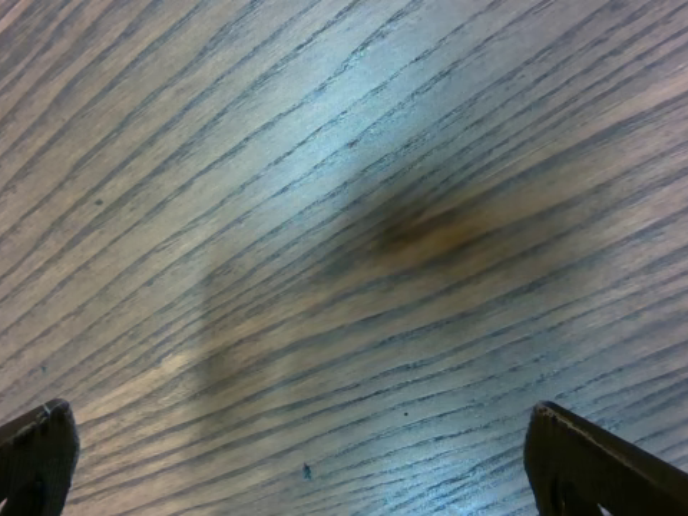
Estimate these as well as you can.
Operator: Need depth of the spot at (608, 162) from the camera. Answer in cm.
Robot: About 12.7 cm.
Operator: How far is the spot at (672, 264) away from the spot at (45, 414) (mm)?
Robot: Around 151 mm, point to point.
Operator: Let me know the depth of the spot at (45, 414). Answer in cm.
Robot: That's 7.9 cm.
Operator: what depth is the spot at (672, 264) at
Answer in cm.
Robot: 12.9 cm or so.
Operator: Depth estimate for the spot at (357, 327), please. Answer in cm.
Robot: Around 14.2 cm.
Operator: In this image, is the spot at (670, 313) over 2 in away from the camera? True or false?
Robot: true
